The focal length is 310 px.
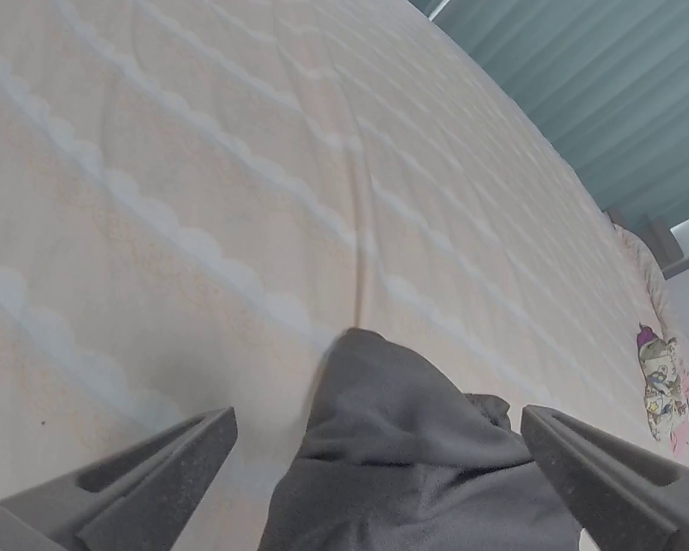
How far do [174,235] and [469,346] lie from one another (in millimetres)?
218

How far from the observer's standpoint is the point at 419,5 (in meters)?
1.040

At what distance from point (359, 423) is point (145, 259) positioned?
0.126 m

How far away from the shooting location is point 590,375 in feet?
1.130

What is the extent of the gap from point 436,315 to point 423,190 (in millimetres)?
131

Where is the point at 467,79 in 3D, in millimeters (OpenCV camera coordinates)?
(301, -492, 656)

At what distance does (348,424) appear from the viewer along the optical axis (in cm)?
13.5

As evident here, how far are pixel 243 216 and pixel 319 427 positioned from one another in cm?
12.1

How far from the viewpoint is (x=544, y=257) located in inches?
16.05

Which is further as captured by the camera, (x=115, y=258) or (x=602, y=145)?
(x=602, y=145)

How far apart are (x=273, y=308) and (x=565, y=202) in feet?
2.651

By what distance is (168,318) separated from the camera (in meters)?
0.133

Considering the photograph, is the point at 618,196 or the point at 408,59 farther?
the point at 618,196

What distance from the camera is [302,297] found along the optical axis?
174 millimetres

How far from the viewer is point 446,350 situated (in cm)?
21.6

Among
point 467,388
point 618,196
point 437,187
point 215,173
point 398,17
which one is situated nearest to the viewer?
point 215,173

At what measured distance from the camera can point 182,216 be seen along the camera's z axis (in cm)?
15.6

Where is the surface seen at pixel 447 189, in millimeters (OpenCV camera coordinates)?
(112, -94, 319)

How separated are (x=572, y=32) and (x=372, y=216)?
150.0cm

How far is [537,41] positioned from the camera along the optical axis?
96.9 cm

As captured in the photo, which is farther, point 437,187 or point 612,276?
point 612,276

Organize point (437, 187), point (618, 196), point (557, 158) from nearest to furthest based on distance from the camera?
point (437, 187) < point (557, 158) < point (618, 196)

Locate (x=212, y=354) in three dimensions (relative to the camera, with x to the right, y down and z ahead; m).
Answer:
(-0.061, 0.036, 0.137)
